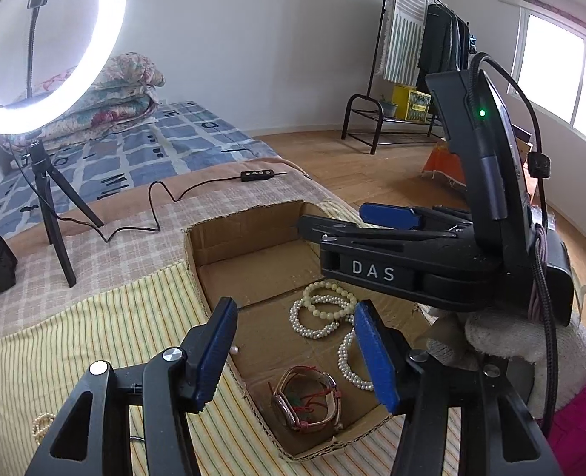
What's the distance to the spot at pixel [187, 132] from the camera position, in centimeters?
81.6
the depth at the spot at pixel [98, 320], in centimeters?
22.9
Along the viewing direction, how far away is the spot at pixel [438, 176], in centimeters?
141.4
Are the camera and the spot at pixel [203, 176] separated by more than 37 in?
no
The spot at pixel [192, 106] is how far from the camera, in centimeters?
114.5
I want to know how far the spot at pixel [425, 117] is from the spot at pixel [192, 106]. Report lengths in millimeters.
1893
